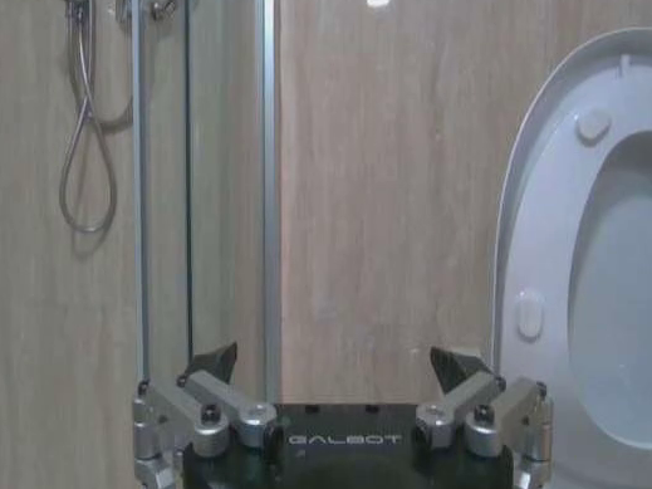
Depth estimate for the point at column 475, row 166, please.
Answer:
90 centimetres
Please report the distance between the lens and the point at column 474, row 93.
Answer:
89 centimetres
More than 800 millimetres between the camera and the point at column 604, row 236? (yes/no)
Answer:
no
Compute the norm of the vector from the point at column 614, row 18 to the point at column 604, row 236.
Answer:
48 centimetres
